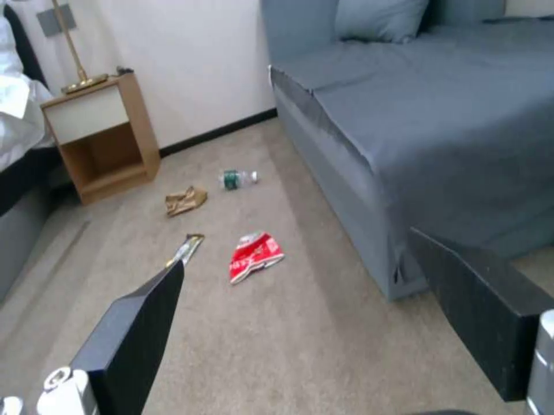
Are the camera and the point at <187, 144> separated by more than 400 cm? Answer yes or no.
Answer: no
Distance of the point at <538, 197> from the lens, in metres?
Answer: 0.538 m
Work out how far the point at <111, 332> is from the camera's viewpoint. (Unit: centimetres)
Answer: 8.0 cm
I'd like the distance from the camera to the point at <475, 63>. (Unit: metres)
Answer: 0.677 m
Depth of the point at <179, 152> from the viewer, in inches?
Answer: 73.0 in
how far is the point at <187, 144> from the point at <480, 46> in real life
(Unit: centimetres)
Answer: 158.8 cm
